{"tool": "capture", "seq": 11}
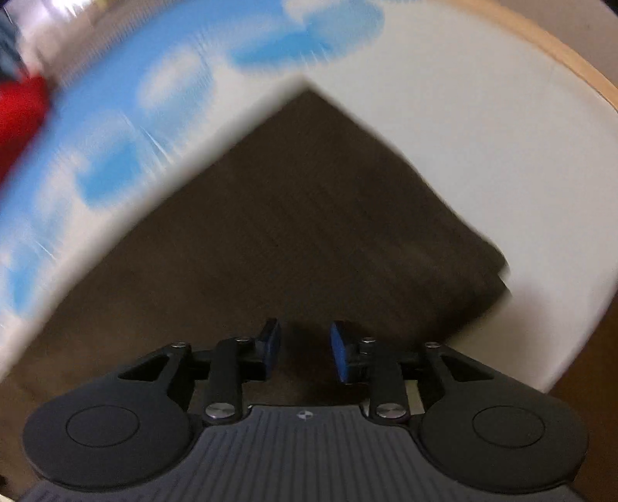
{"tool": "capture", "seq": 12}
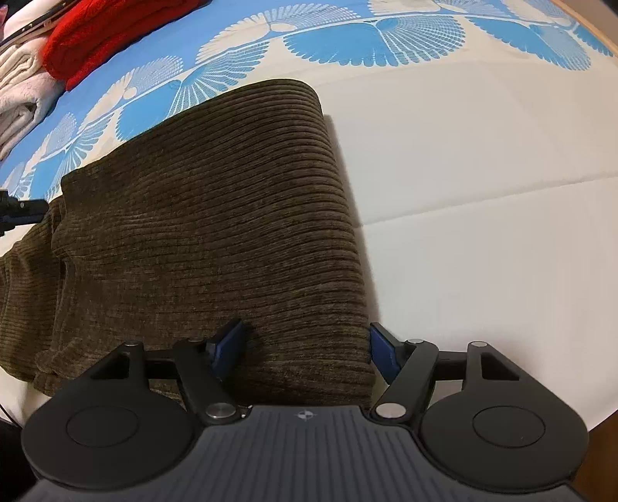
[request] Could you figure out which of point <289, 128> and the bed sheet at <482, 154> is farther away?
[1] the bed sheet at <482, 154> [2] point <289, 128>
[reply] [1] the bed sheet at <482, 154>
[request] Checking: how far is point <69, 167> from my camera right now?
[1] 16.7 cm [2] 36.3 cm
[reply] [2] 36.3 cm
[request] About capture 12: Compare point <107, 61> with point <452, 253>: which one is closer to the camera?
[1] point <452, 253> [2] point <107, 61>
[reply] [1] point <452, 253>
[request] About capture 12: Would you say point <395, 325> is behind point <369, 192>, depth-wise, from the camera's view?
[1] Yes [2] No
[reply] [2] No
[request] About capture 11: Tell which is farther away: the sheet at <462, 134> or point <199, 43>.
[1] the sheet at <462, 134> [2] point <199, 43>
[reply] [2] point <199, 43>
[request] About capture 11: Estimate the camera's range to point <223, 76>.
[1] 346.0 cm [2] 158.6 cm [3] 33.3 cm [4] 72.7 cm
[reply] [3] 33.3 cm
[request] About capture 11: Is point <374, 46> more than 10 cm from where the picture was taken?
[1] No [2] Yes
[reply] [2] Yes
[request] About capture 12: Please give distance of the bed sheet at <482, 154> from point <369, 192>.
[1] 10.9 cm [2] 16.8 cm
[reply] [1] 10.9 cm
